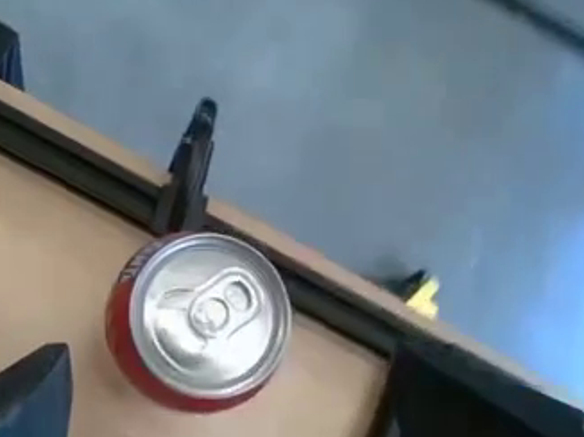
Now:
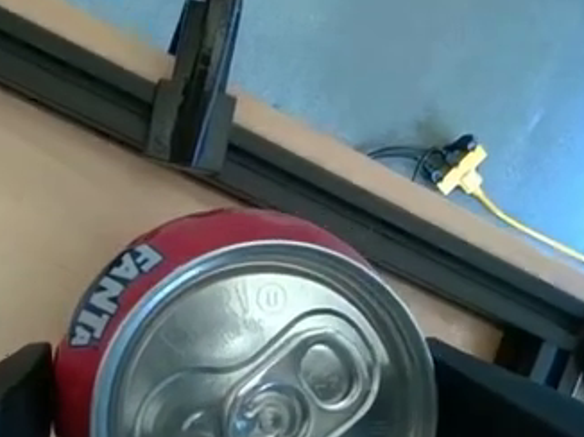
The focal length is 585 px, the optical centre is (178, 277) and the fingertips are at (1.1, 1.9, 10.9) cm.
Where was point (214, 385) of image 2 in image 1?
[186, 297]
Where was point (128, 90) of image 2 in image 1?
[142, 190]
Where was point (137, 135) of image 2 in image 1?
[147, 215]
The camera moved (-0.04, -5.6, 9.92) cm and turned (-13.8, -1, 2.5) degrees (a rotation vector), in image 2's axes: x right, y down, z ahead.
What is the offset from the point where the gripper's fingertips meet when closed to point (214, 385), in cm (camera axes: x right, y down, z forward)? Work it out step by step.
Match in image 1: (186, 297)
Lens distortion: small
Corrected for the turn = (186, 297) rotated by (13.8, 1, -2.5) degrees = (194, 154)
Disparity in y = 154 - 385 = -231 px
Pixels from centre = 154 - 277 = -123 px
Depth = (focal length * move down - pixels from centre * move ahead) / disparity = (585 * (-5.6) - (-123) * 9.92) / (-231) = (-3276 - (-1220.16)) / (-231) = -2055.84 / (-231) = 8.9 cm
Right of the camera = (x - centre x) * depth / focal length = (214 - 178) * 8.9 / 585 = 0.5 cm
Down from the camera = (y - centre y) * depth / focal length = (385 - 277) * 8.9 / 585 = 1.6 cm
From the fingertips = (right, down, depth) - fingertips = (0.5, 1.6, 8.9) - (1.1, 1.9, 10.9) = (-0.6, -0.3, -2.0) cm
Would the fingertips close on that exact spot? yes
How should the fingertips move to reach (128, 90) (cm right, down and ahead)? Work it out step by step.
Match in image 1: (142, 190)
Lens distortion: small
Corrected for the turn = (142, 190) rotated by (13.8, 1, -2.5) degrees = (143, 39)
Disparity in y = 39 - 90 = -51 px
Pixels from centre = 39 - 277 = -238 px
Depth = (focal length * move down - pixels from centre * move ahead) / disparity = (585 * (-5.6) - (-238) * 9.92) / (-51) = (-3276 - (-2360.96)) / (-51) = -915.04 / (-51) = 17.9 cm
Right of the camera = (x - centre x) * depth / focal length = (128 - 178) * 17.9 / 585 = -1.5 cm
Down from the camera = (y - centre y) * depth / focal length = (90 - 277) * 17.9 / 585 = -5.7 cm
From the fingertips = (right, down, depth) - fingertips = (-1.5, -5.7, 17.9) - (1.1, 1.9, 10.9) = (-2.6, -7.6, 7.0) cm
Would the fingertips close on that exact spot? no
